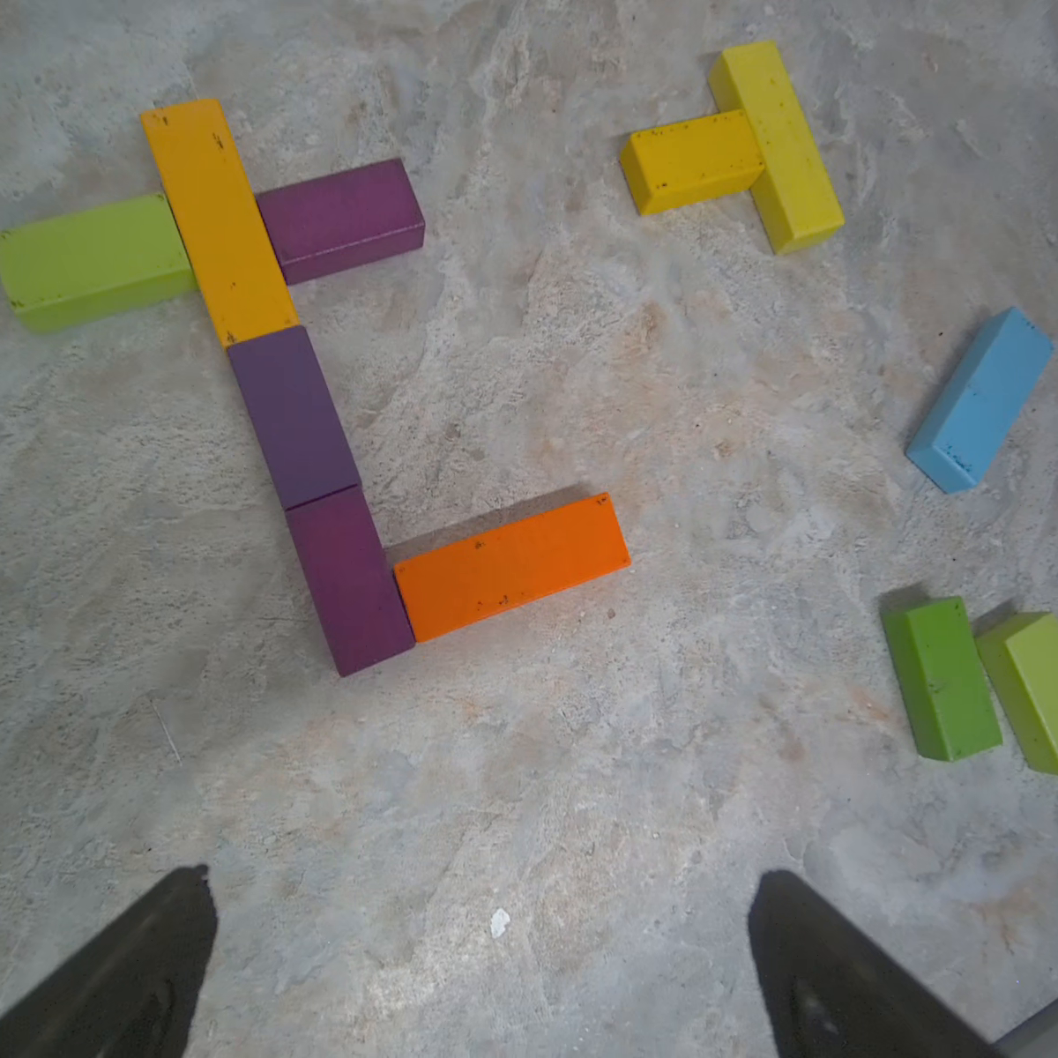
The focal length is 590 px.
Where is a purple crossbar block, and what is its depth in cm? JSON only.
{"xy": [353, 589], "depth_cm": 20.6}
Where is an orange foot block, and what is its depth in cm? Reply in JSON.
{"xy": [547, 553], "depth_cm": 21.9}
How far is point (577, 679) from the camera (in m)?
0.23
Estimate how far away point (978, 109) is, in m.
0.30
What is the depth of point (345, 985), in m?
0.20
